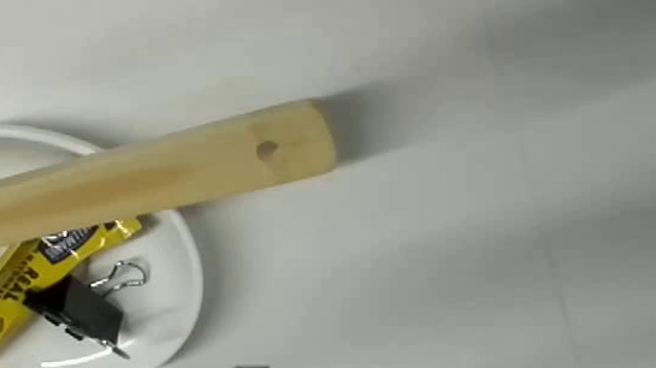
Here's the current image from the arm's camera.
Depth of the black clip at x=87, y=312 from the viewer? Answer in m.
0.317
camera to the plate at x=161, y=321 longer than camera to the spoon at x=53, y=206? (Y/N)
Y
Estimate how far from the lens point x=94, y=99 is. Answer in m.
0.292
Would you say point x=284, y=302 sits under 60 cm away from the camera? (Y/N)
Y
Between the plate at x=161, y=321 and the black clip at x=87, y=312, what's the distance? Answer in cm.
2.8
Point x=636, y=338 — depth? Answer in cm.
37.5
